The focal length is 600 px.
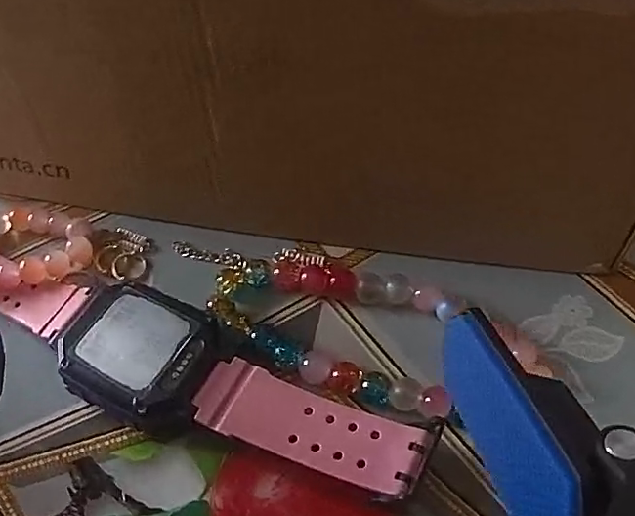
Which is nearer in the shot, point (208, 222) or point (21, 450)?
point (21, 450)

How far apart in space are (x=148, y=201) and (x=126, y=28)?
2.77 inches

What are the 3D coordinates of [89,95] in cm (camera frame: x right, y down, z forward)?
(-6.9, -4.9, 16.9)

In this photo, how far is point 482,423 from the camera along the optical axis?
0.099m

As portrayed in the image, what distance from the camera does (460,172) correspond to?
0.167 metres

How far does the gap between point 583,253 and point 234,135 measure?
11.8cm

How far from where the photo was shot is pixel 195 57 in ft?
0.497

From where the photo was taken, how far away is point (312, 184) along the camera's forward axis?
182mm

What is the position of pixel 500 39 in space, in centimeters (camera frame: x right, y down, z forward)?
(4.5, -5.0, 13.2)

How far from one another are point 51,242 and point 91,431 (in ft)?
0.264

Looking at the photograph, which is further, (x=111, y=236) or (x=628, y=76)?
(x=111, y=236)

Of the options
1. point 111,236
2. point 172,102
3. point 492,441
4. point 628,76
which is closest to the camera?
point 492,441

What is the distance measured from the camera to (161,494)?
14.7 centimetres

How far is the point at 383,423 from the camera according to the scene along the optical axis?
145 mm

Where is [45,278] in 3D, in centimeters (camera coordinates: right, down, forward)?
(-9.3, 0.9, 19.2)

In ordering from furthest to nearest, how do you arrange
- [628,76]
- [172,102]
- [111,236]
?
[111,236] → [172,102] → [628,76]

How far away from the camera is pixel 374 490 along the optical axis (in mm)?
140

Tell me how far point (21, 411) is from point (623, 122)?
0.189 m

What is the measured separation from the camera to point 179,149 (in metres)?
0.180

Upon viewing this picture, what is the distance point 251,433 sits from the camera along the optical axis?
143mm

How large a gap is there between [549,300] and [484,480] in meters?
0.066
